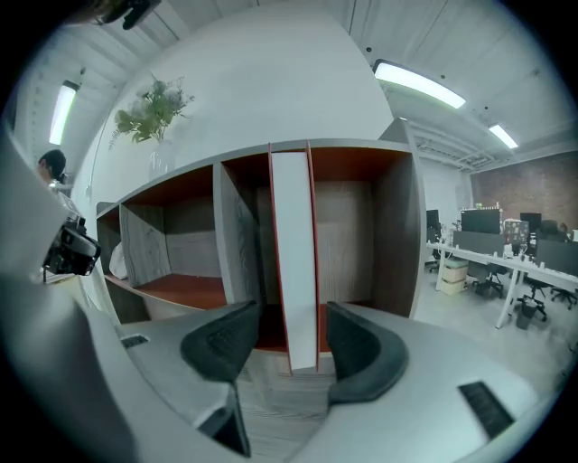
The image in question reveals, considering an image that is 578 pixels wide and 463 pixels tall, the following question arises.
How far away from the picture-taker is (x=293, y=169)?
0.370 ft

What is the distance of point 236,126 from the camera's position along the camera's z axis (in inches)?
10.76

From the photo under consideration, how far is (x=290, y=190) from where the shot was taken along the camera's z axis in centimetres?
11.4

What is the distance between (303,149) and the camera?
13.7 centimetres

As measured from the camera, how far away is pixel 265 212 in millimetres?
284

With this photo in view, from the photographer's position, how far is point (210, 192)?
270 millimetres

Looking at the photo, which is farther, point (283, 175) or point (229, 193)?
point (229, 193)

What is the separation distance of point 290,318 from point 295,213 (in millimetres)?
98

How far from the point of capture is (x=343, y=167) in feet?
0.623

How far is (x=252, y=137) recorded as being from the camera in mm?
271

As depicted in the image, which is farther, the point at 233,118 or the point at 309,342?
the point at 233,118

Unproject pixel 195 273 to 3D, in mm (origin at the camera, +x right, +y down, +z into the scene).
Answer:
(-258, 110, 316)

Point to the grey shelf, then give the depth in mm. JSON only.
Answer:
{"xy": [397, 234], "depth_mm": 176}

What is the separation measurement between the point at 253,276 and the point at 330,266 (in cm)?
15.5

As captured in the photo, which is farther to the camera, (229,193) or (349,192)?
(349,192)

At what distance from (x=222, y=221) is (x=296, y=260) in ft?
0.343

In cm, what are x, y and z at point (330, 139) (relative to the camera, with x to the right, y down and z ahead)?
(4.3, -10.4, 13.2)

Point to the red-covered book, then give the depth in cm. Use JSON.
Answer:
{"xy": [294, 262], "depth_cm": 11.8}

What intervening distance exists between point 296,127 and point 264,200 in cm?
18.3
